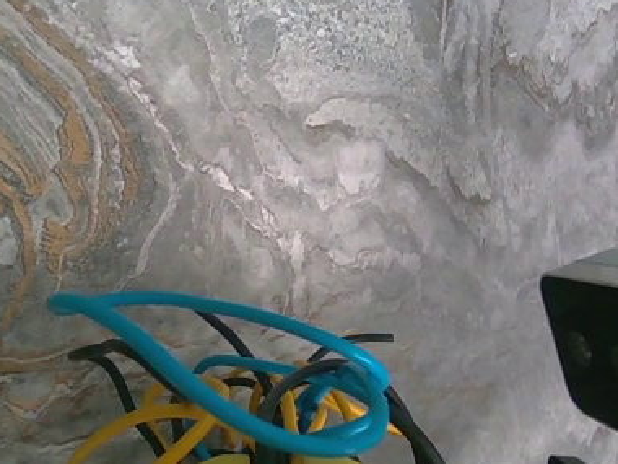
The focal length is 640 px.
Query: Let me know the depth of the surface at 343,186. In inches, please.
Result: 7.0 in
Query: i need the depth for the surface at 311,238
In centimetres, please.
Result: 16.6 cm
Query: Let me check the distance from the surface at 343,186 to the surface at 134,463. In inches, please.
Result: 3.6 in
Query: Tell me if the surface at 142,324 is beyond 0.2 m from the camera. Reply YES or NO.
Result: NO
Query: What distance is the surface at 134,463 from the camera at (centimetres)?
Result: 12.2 cm
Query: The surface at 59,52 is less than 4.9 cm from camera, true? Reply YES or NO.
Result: NO
